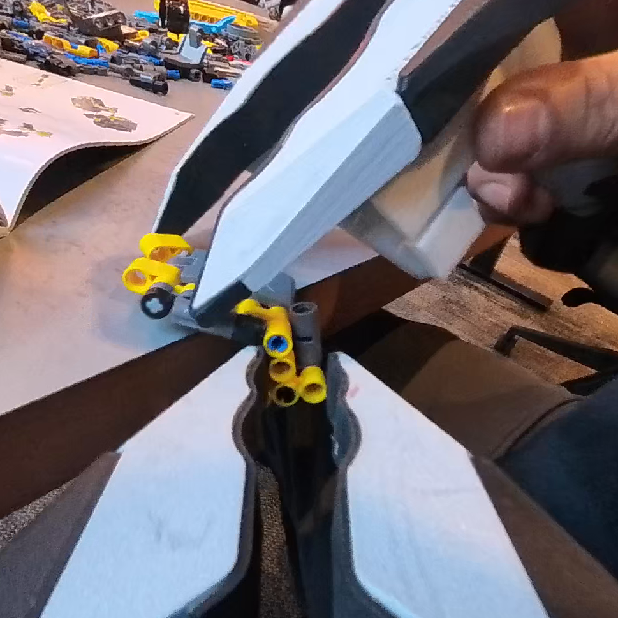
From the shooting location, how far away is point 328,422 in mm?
147

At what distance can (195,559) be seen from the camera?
0.07 meters

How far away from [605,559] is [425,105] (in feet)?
0.36

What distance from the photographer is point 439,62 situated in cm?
11.1

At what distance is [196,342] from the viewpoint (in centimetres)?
14.4

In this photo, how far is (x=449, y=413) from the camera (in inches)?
11.11

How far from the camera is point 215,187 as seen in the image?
173mm

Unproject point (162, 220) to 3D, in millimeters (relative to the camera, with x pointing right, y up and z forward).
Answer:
(-46, 25, 170)

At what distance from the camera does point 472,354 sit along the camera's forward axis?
34.6cm

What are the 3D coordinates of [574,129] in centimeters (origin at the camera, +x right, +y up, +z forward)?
(6.2, 4.0, 13.1)

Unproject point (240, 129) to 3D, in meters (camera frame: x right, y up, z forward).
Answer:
(-0.021, 0.051, 0.169)

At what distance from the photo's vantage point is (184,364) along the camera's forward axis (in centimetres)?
14.5

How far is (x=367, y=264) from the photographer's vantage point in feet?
0.69
